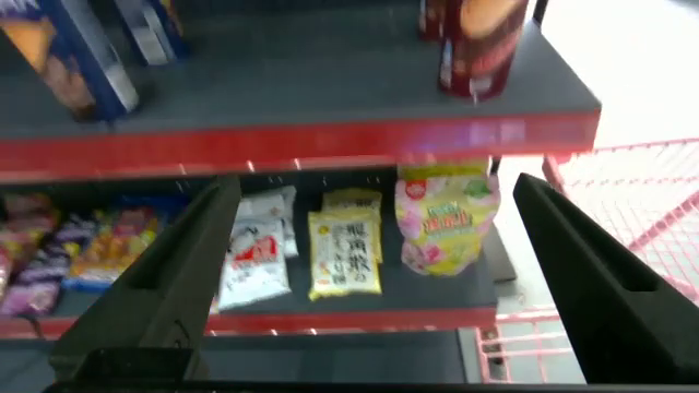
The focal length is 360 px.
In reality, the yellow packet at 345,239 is 0.13m wide.
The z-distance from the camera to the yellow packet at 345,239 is 0.72m.
